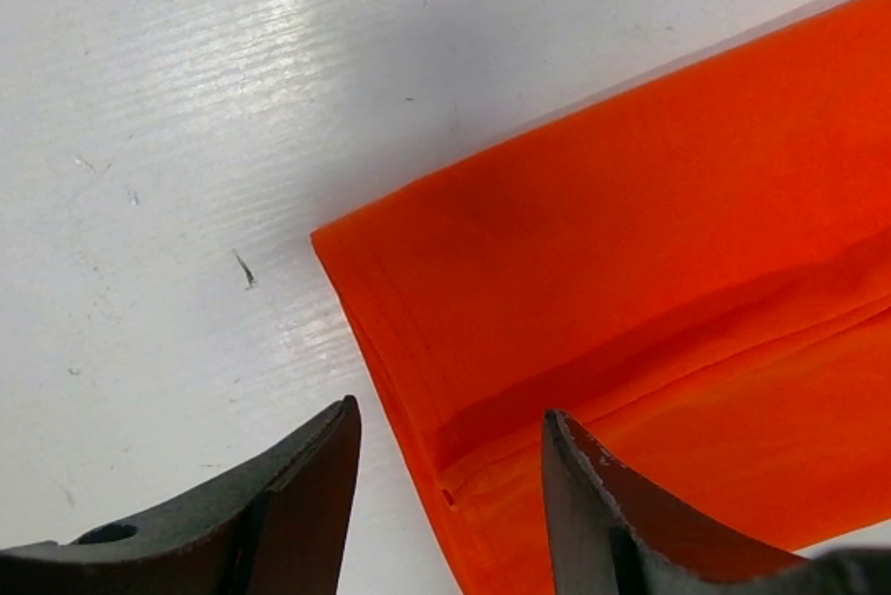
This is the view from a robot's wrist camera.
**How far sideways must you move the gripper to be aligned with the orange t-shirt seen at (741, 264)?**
Probably 100 mm to the right.

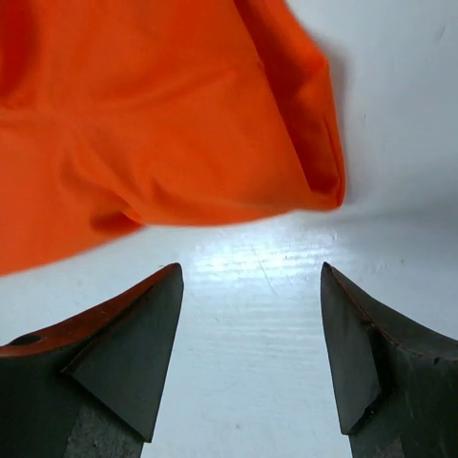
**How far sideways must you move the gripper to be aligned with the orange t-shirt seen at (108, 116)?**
Probably 79 mm to the left.

